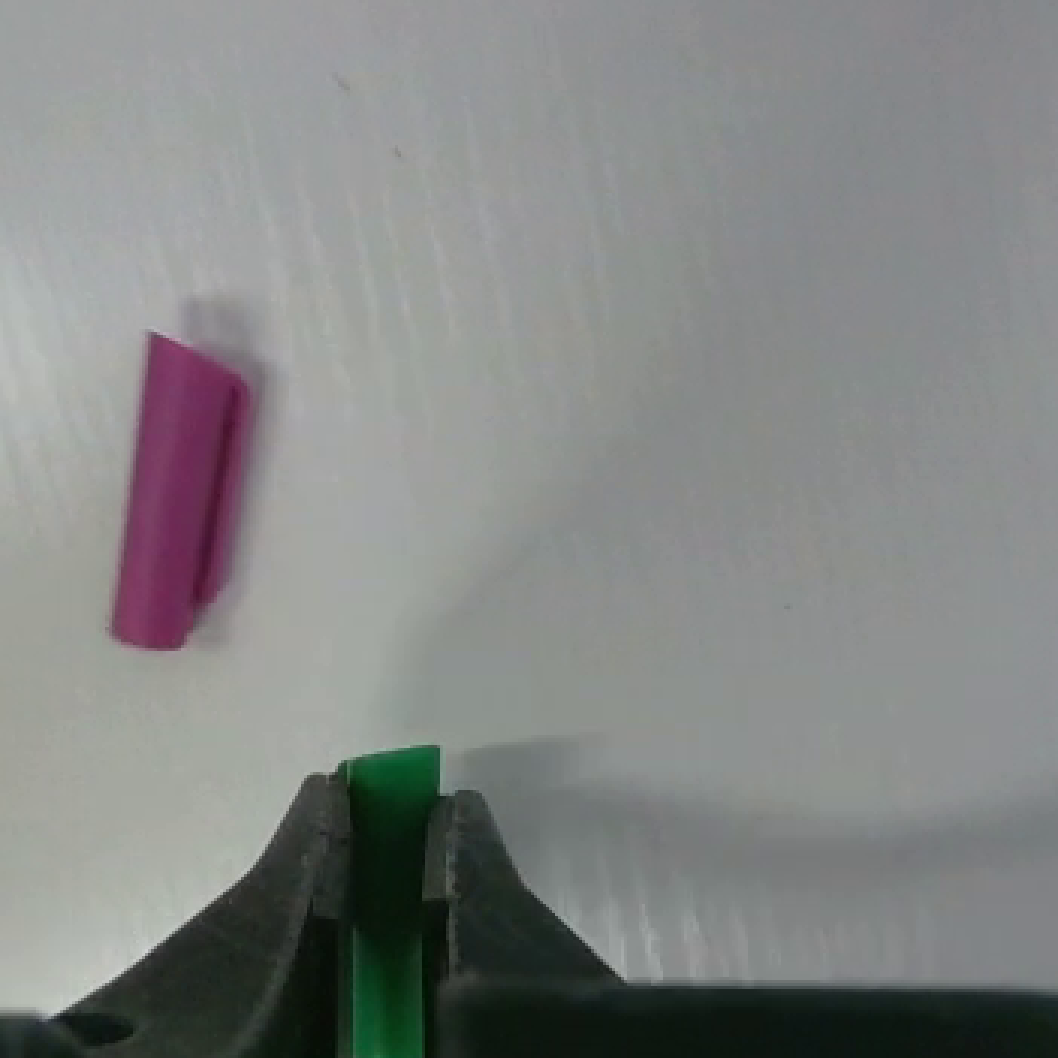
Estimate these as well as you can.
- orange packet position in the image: can't see any orange packet
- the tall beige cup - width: tall beige cup not visible
- green cap position in the image: column 390, row 800
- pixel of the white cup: not in this picture
- purple cap pixel: column 185, row 492
